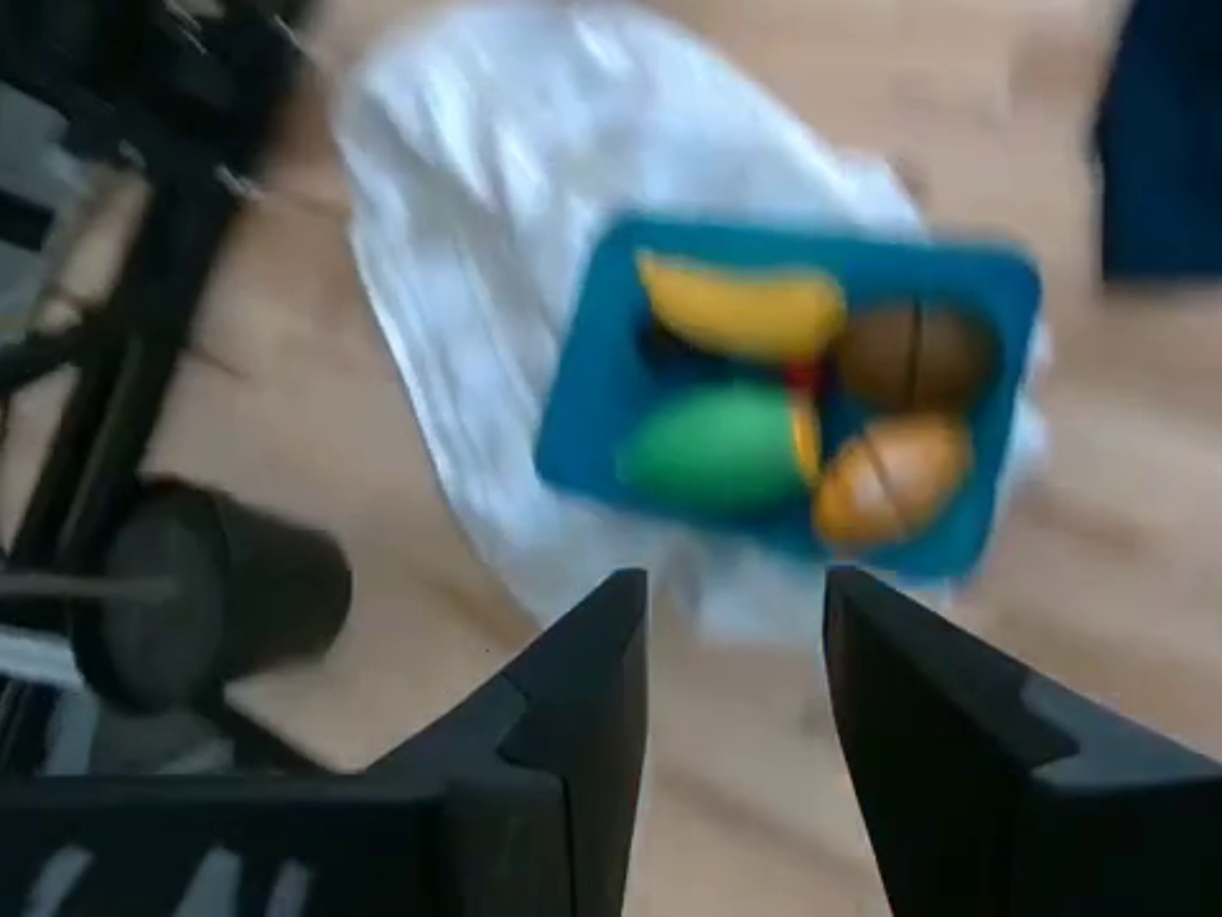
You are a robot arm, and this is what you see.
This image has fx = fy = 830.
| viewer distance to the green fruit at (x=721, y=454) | 34.5 centimetres |
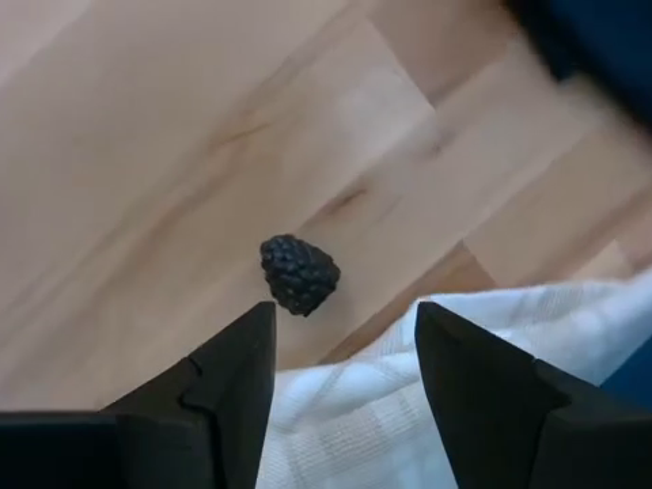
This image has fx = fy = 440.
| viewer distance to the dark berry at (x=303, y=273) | 14.0 centimetres |
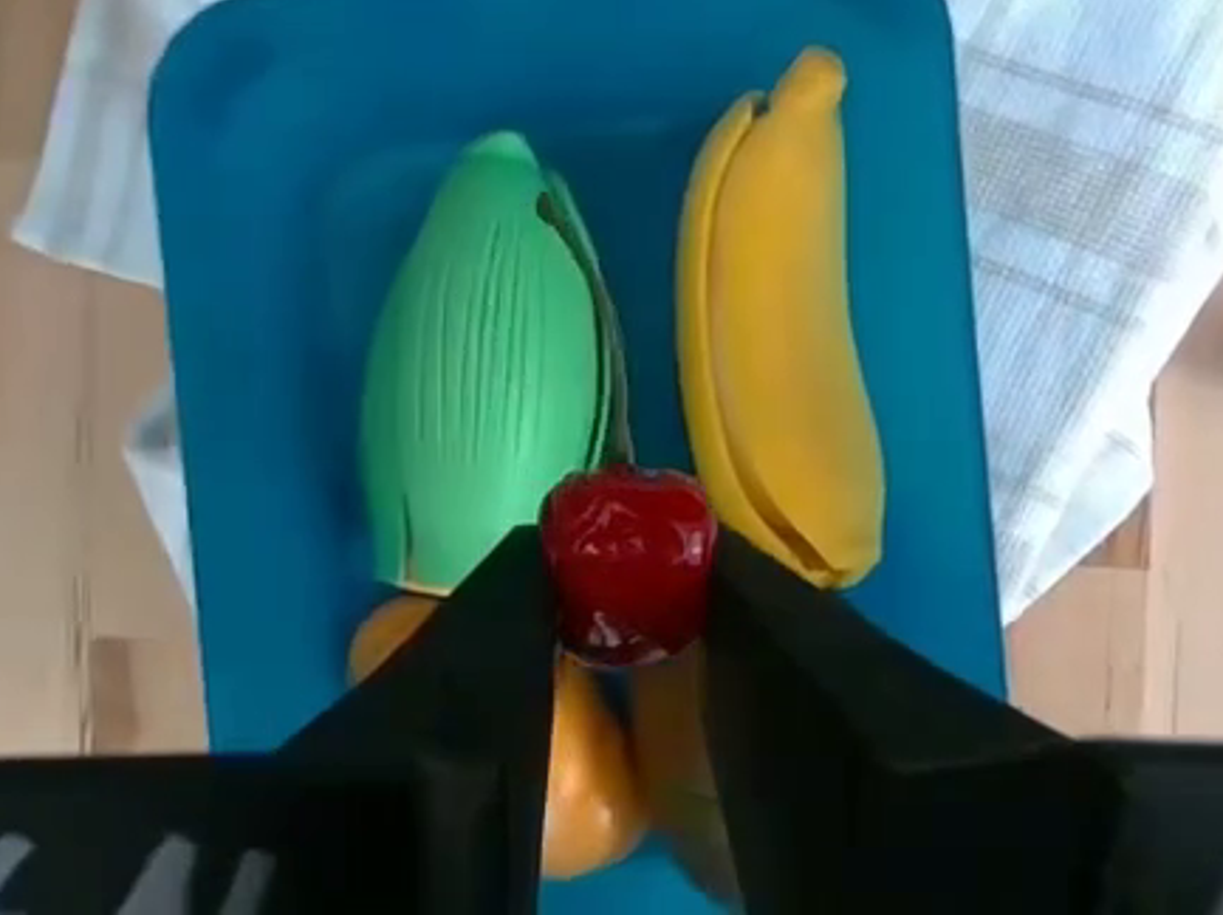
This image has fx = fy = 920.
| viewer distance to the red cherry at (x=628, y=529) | 9.3 centimetres |
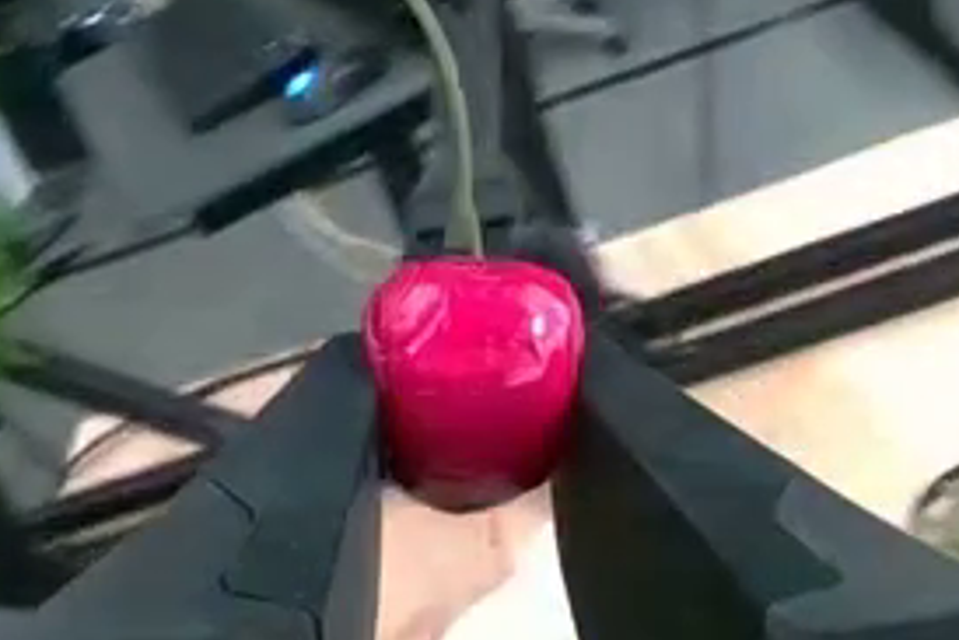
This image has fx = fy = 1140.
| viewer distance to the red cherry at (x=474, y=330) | 9.4 centimetres |
